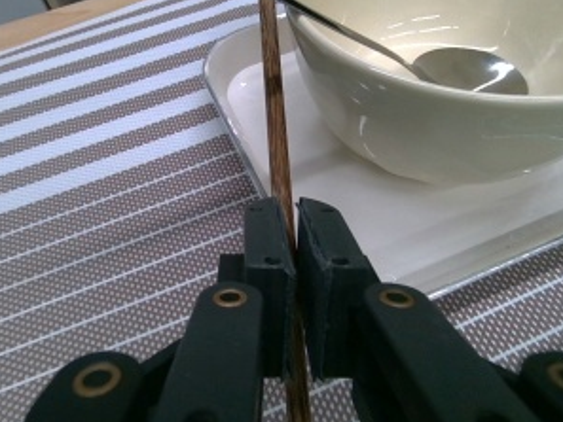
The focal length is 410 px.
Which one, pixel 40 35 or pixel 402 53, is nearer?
pixel 402 53

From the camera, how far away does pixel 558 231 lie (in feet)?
0.50

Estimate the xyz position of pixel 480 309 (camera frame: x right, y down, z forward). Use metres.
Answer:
(0.065, 0.032, 0.141)

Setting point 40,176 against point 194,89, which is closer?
point 40,176

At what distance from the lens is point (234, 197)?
0.17 meters

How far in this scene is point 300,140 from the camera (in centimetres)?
18.1

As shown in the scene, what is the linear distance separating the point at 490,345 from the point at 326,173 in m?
0.08

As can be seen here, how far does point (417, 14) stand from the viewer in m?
0.18

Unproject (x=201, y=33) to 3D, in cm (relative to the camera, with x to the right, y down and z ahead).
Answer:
(-4.5, -10.1, 23.0)

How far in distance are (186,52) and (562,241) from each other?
0.19m

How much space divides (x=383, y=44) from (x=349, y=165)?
0.06 meters

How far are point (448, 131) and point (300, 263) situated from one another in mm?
56

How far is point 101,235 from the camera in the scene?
160 millimetres

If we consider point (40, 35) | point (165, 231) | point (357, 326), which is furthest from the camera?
point (40, 35)

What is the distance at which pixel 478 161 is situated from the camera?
0.413 feet

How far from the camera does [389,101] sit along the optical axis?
0.11 meters

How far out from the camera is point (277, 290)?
0.08 m

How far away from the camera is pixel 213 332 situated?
0.06 m

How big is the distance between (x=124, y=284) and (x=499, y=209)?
14.2 cm

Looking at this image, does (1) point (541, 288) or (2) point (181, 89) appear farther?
(2) point (181, 89)

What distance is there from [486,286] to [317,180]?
7.1 cm

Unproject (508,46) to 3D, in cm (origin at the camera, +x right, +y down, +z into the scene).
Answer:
(9.6, -7.0, 18.2)

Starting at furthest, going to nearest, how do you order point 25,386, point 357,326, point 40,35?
point 40,35 → point 25,386 → point 357,326
